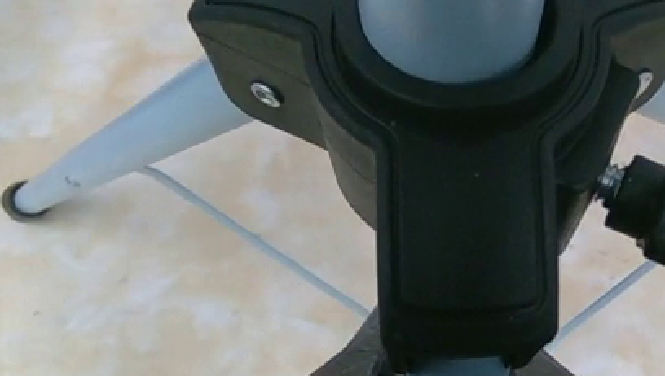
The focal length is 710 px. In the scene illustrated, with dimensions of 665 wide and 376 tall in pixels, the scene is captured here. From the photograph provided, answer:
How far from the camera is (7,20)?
431mm

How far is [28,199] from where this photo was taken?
35.4 cm

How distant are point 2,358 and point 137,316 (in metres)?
0.059

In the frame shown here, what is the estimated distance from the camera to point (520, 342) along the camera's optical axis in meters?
0.082

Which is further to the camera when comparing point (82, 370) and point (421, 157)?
point (82, 370)

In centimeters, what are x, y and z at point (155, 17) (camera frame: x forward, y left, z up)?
(42.1, 9.5, 9.5)

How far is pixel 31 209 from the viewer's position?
1.181 feet

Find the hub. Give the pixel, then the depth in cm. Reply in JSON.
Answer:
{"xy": [463, 140], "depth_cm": 9.2}

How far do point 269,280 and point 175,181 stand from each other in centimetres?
7.3

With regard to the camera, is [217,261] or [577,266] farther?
[217,261]

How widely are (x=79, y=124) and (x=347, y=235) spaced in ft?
0.509

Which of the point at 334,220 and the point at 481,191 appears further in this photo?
the point at 334,220

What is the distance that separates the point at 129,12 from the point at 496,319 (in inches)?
15.09

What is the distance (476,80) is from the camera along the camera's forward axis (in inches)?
3.66

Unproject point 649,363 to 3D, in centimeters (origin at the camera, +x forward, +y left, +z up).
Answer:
(29.9, -14.4, -8.0)

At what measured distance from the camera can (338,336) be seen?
326 mm

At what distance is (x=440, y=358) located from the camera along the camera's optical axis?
85 mm

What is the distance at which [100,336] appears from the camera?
342 millimetres
